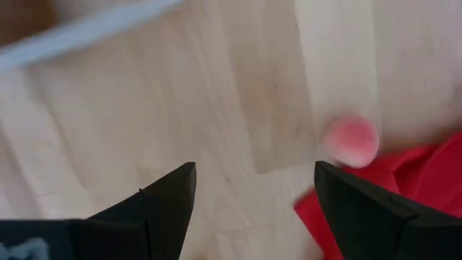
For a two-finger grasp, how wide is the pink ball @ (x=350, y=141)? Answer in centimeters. 3.6 centimeters
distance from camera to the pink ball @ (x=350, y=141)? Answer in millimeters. 149 millimeters
